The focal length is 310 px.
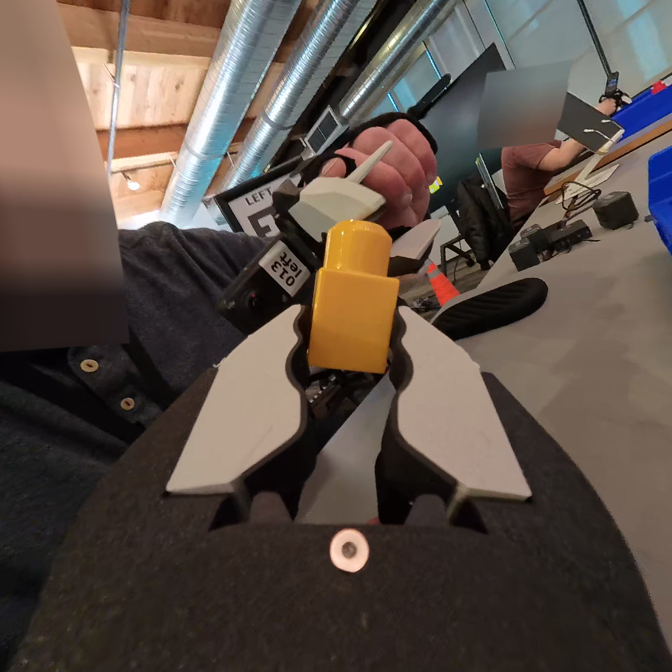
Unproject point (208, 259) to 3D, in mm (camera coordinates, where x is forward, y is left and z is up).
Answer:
(446, 178, 109)

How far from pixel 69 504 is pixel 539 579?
0.341m

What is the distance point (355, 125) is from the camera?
485.5cm

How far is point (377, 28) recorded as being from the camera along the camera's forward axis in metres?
3.896

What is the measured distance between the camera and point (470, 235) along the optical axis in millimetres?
2064

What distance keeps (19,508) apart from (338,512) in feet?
0.799

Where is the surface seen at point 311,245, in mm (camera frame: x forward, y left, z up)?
(230, 17, 67)

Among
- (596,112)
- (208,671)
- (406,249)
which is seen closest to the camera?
(208,671)

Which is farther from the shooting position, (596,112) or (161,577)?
(596,112)

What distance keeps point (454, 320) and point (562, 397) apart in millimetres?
256

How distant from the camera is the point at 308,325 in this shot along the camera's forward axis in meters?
0.124

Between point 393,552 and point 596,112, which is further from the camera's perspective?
point 596,112

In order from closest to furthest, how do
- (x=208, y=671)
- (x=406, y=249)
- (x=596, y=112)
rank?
(x=208, y=671), (x=406, y=249), (x=596, y=112)

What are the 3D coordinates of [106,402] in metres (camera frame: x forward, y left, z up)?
(0.305, 0.217, -0.062)

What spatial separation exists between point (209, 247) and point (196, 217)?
209.92 inches

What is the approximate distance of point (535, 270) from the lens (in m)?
0.539

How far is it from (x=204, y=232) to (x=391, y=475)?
1.562 ft

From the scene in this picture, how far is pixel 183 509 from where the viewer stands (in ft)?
0.193

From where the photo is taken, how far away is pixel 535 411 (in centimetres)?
24.6

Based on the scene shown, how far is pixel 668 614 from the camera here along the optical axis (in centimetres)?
11.5

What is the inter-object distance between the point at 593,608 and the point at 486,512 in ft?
0.058

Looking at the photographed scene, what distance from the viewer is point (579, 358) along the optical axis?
271mm
